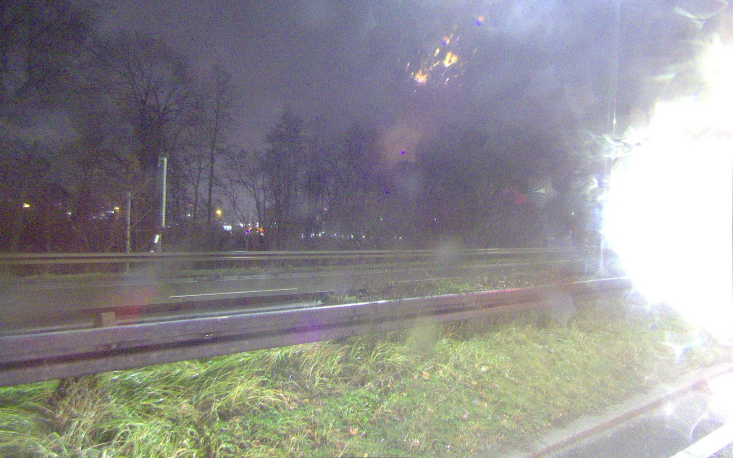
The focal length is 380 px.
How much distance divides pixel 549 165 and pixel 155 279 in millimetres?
35803

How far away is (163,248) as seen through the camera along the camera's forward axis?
1283cm

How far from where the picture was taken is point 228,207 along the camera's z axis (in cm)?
1687

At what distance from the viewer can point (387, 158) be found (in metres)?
54.4

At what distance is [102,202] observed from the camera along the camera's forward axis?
14025 millimetres

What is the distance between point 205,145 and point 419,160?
29419 mm

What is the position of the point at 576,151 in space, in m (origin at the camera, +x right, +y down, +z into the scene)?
(19.47, -7.23, 35.37)

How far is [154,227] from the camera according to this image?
14.2 m

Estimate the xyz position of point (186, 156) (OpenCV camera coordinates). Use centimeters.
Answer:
(-1760, -697, 3609)

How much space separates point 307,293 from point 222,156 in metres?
32.0

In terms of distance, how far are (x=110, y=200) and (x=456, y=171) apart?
18.4 metres

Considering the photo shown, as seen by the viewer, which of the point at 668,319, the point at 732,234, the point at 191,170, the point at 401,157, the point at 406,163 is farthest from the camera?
the point at 732,234

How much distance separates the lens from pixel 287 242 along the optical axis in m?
18.1

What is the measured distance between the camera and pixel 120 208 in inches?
486

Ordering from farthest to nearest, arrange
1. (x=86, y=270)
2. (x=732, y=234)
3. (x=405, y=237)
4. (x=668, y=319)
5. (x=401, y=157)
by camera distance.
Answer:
(x=732, y=234) > (x=401, y=157) > (x=405, y=237) > (x=86, y=270) > (x=668, y=319)

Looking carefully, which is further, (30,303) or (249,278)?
(249,278)

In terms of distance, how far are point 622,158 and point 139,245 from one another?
3904cm

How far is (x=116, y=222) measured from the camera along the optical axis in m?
12.5

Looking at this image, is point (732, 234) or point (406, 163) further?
point (732, 234)

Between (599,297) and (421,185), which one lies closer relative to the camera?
(599,297)

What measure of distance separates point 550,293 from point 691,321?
2511 mm

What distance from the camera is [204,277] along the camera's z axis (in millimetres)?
11960

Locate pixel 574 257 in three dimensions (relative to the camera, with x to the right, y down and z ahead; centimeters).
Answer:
(1381, 164, 2532)
